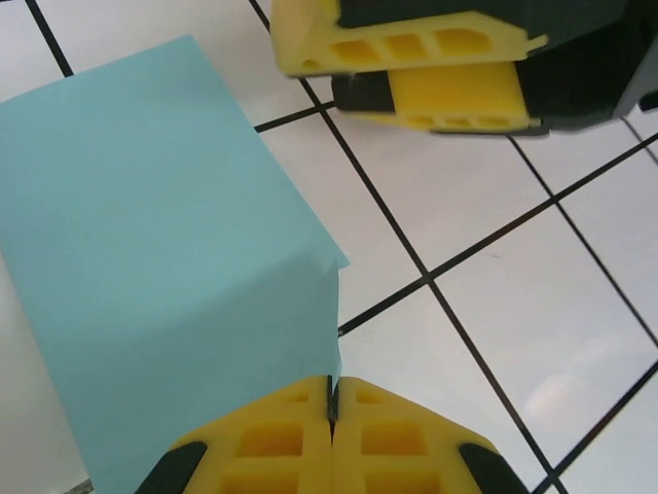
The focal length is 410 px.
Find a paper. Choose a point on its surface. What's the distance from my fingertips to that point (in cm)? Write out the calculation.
Where the fingertips would meet: at (333, 397), depth: about 9.4 cm
Paper: at (172, 265), depth: about 16.1 cm
Forward = object depth - fingertip depth = 16.1 - 9.4 = 6.7 cm
Right of the fingertips: about -6.3 cm
Down from the fingertips: about -2.8 cm
Total distance = sqrt(forward^2 + right^2 + down^2) = sqrt(6.7^2 + (-6.3)^2 + (-2.8)^2) = 9.6 cm
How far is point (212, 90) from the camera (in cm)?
19.3
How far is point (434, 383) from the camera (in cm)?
17.5
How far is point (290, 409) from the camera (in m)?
0.07
